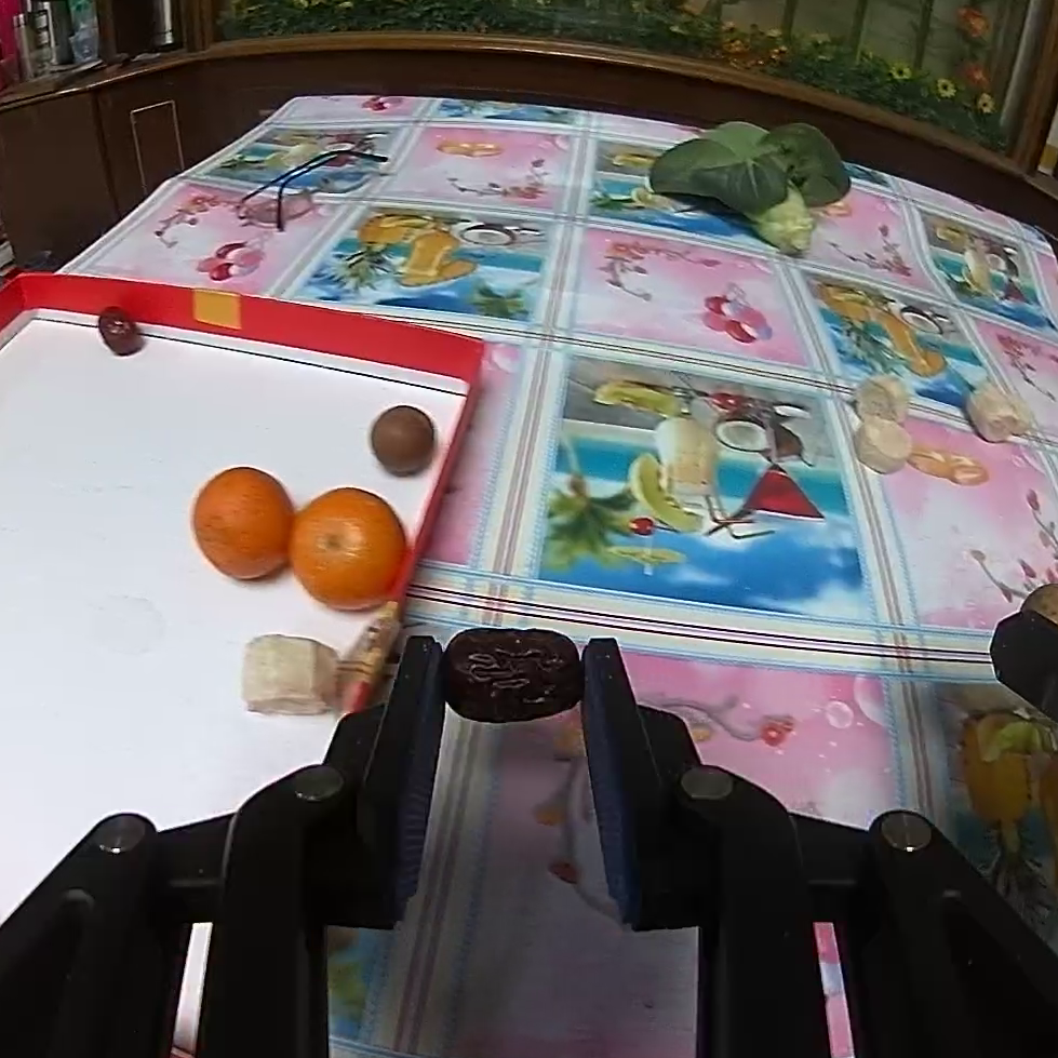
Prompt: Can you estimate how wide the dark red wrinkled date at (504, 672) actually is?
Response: 1.6 cm.

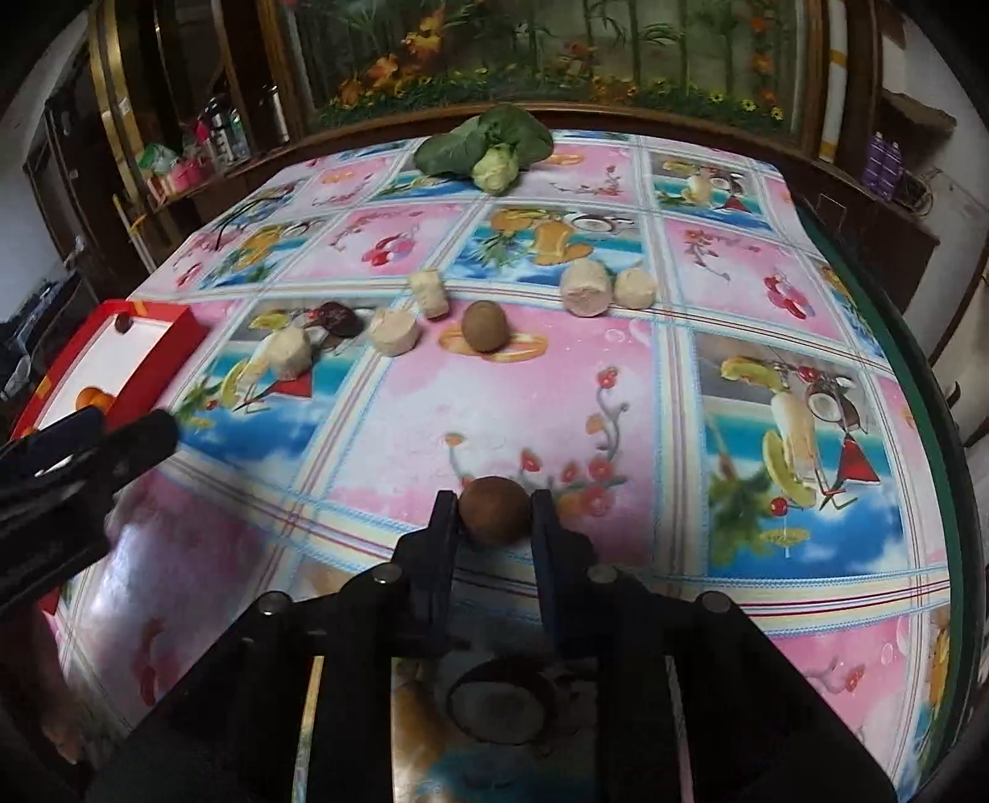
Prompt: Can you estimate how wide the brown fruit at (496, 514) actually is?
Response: 2.0 cm.

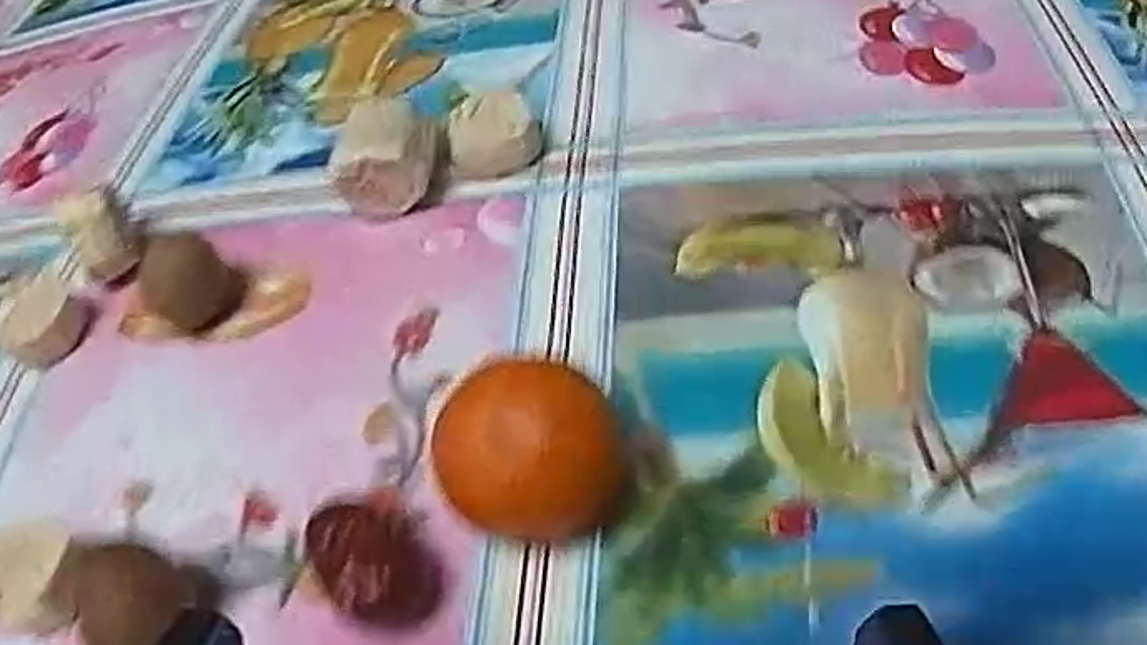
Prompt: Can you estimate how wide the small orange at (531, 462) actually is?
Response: 3.2 cm.

